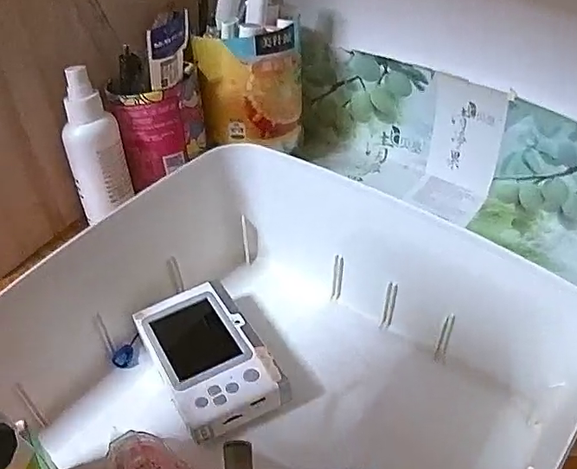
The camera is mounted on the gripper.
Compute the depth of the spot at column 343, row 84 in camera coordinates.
0.460 meters.
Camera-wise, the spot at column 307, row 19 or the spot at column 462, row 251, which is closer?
The spot at column 462, row 251.
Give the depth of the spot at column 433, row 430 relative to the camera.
0.255 meters.
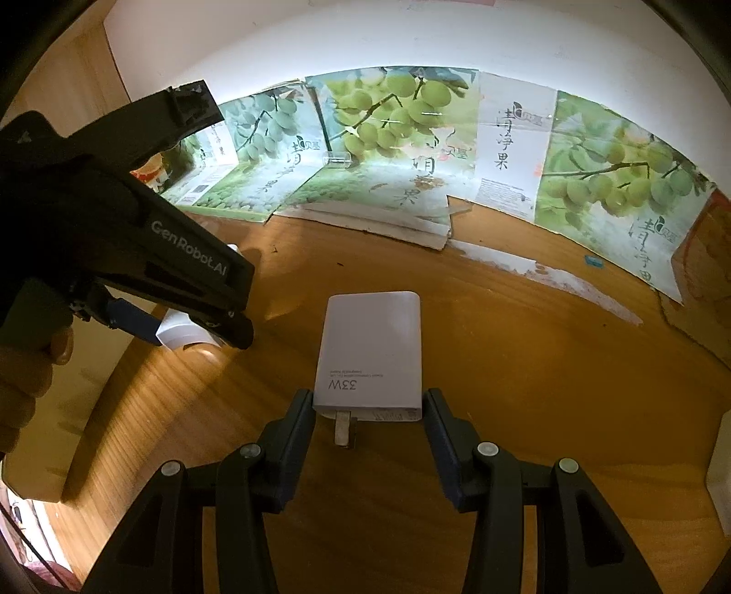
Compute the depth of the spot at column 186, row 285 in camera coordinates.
0.092 meters.
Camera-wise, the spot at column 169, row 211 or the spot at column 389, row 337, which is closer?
The spot at column 169, row 211.
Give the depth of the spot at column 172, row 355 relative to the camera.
0.163 meters.
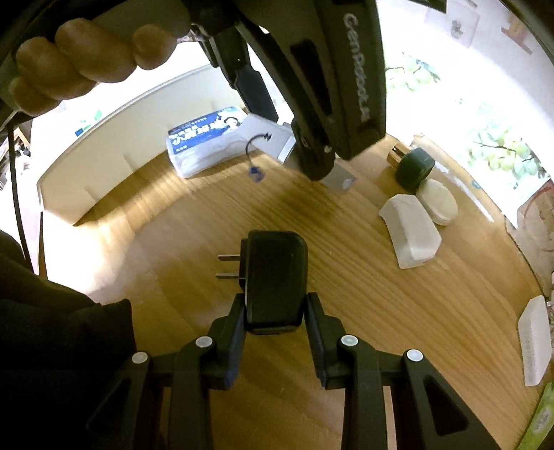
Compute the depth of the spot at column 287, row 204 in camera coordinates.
0.188 meters.
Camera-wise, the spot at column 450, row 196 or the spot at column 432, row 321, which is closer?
The spot at column 432, row 321.
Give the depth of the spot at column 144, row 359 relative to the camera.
0.058 meters.
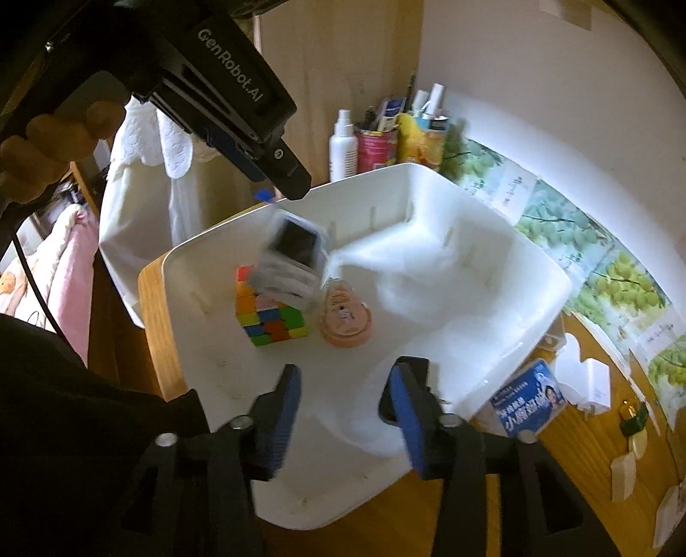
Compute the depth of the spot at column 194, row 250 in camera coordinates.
0.213 meters.
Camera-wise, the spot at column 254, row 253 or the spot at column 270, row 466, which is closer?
The spot at column 270, row 466.
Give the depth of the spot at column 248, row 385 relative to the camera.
0.217 meters.
